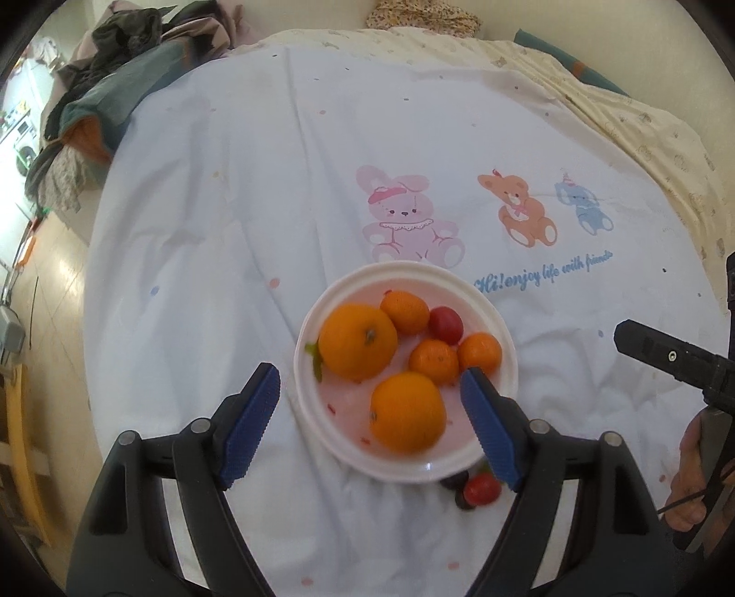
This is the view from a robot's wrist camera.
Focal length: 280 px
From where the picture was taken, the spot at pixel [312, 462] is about 19.1 centimeters away.
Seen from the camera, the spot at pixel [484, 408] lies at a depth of 8.7 centimeters.
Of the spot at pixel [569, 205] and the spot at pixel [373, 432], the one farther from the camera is the spot at pixel [569, 205].
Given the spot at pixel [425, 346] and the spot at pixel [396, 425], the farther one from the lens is the spot at pixel [425, 346].
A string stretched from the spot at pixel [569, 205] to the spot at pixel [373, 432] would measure 44.4 centimeters.
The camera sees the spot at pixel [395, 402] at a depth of 18.2 centimeters.
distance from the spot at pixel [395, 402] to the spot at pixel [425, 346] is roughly 6.5 centimeters
